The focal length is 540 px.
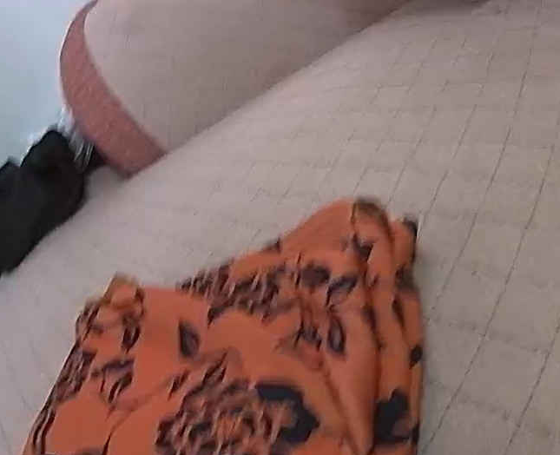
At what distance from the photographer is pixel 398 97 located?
407 millimetres

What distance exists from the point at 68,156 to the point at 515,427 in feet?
2.174

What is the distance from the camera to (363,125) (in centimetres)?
40.9

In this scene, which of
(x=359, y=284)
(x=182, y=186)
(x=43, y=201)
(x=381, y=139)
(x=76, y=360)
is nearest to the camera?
(x=359, y=284)

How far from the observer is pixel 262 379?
20.7 centimetres

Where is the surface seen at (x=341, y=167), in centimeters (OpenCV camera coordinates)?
(4.6, -4.4, 38.5)

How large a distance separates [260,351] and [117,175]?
0.551 meters

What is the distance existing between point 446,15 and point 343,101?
14.1 centimetres

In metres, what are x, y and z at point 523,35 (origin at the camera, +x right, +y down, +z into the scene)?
(0.195, -0.152, 0.364)

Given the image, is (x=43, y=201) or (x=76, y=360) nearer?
(x=76, y=360)

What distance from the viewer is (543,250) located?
234mm

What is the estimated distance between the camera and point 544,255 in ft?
0.762

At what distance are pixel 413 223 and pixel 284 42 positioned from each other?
383 millimetres

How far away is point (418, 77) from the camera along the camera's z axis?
41.0cm

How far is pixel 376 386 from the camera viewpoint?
19.5 cm

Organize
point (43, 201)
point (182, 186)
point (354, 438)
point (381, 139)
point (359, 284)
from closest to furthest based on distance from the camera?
point (354, 438) → point (359, 284) → point (381, 139) → point (182, 186) → point (43, 201)

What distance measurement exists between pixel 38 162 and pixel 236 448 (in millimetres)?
613

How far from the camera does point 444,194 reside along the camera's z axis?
0.304 meters

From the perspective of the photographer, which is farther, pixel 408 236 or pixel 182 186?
pixel 182 186

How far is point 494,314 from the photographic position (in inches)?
8.93

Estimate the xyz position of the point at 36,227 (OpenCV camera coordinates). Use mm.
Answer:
(-315, -7, 647)

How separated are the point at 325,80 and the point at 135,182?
26.6 centimetres

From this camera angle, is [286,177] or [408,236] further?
[286,177]
